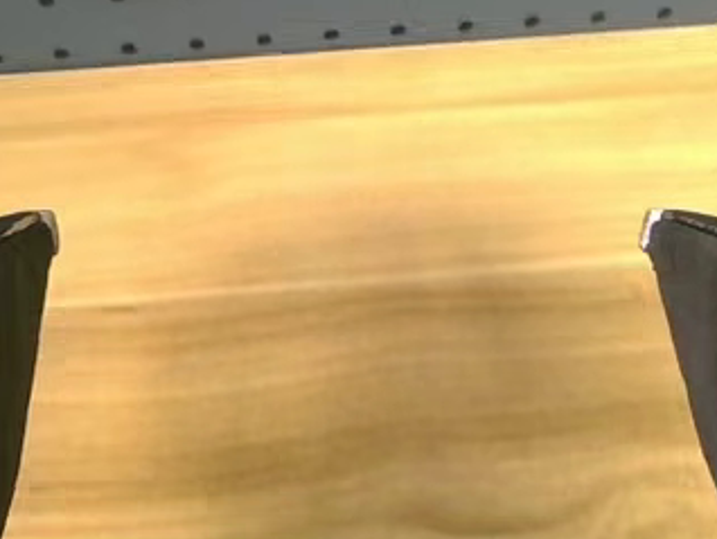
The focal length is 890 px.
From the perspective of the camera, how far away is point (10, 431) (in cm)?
8.6

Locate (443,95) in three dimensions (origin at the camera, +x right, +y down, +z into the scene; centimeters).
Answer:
(2.9, -6.0, 30.6)

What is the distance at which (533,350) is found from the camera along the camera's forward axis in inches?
9.92

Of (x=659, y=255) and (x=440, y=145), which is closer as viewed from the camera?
(x=659, y=255)

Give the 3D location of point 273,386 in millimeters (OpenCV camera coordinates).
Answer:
(-23, 31, 245)

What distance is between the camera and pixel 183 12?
29.8cm

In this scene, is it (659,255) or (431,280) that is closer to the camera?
(659,255)

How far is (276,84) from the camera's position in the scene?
308 mm

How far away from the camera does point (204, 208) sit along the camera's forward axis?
0.277 m

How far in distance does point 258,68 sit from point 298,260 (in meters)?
0.085

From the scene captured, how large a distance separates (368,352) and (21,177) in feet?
0.427

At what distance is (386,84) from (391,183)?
4.5cm

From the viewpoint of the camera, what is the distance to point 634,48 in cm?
32.1

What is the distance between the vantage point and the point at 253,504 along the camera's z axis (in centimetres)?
22.8

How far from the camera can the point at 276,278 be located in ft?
0.863

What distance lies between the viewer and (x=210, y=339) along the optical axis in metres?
0.252

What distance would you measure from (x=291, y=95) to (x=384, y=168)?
4.5cm

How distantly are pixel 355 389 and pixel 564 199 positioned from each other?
9.3 cm

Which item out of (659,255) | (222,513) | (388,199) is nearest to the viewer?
(659,255)

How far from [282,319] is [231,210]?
0.043m

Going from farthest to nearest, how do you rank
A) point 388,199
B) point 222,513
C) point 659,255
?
point 388,199 > point 222,513 > point 659,255

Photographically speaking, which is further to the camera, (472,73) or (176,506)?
(472,73)

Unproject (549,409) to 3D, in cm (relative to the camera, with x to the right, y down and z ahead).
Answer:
(4.9, 3.6, 24.3)
